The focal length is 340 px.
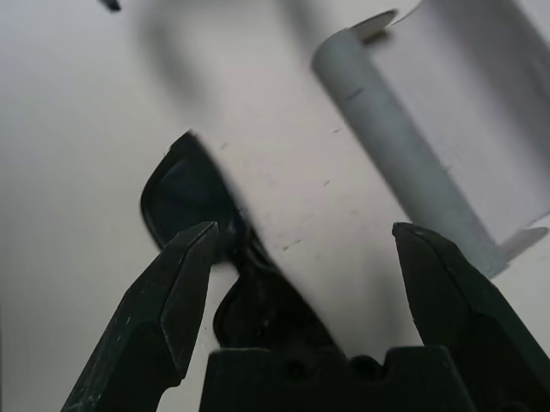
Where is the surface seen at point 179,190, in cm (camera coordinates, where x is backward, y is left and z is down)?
(-18.1, 4.9, -0.7)

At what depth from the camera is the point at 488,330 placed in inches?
2.96

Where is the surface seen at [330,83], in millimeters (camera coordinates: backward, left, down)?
(-195, -34, -69)

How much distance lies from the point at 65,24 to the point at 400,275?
236 millimetres

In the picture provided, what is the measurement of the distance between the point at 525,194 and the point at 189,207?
200 mm

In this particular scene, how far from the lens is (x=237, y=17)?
203mm

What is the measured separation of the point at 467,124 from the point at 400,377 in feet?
0.649

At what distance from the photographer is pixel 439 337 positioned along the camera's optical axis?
0.091 meters

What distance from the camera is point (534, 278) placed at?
199 millimetres

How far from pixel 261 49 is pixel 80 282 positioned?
16.4 centimetres

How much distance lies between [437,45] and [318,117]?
0.089 meters

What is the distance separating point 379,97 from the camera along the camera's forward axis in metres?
0.178

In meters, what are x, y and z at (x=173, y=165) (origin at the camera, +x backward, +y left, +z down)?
(-0.183, 0.053, -0.021)

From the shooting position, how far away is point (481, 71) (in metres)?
0.199

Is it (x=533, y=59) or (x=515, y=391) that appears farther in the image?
(x=533, y=59)

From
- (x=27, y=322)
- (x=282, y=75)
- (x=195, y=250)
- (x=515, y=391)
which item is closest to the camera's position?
(x=515, y=391)

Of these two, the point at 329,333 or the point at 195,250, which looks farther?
the point at 329,333

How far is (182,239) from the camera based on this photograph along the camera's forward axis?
10.5cm

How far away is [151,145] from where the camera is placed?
18.5 cm

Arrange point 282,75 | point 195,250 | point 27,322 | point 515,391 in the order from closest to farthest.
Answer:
1. point 515,391
2. point 195,250
3. point 27,322
4. point 282,75

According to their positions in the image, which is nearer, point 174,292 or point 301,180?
point 174,292

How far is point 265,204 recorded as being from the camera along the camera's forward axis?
18.8 centimetres

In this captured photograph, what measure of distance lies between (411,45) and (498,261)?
135 millimetres
